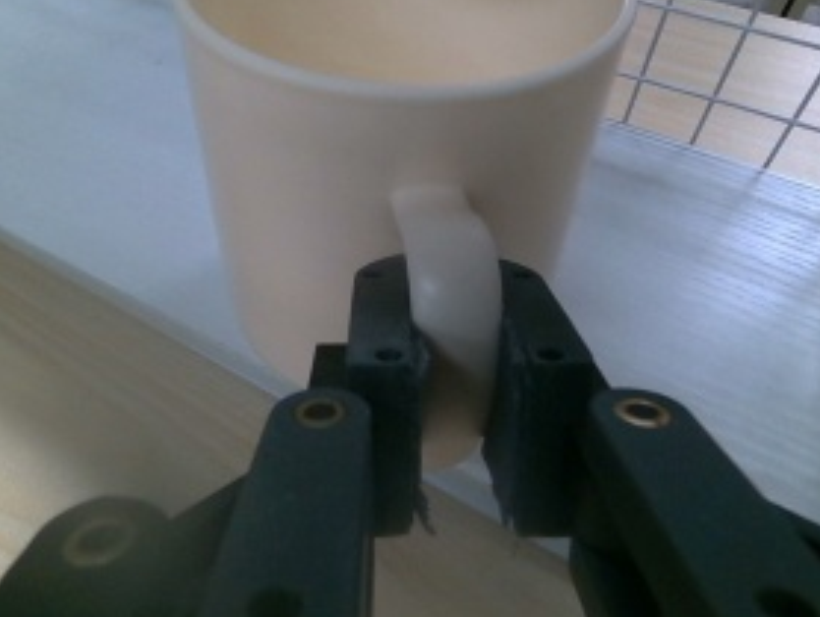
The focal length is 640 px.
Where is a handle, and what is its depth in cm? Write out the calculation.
Position in the image: (449, 243)
Edges: (439, 186), (471, 450)
Size in pixels = √((471 - 439)² + (450 - 186)²) = 266 px
True size ≈ 3.8 cm
Distance from the camera = focal length · true size / size in pixels = 640 · 3.8 / 266 = 9.1 cm
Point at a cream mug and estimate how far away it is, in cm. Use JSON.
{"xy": [379, 131], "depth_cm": 8.9}
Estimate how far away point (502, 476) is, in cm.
8.3
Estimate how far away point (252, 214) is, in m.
0.12
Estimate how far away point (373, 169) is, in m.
0.09
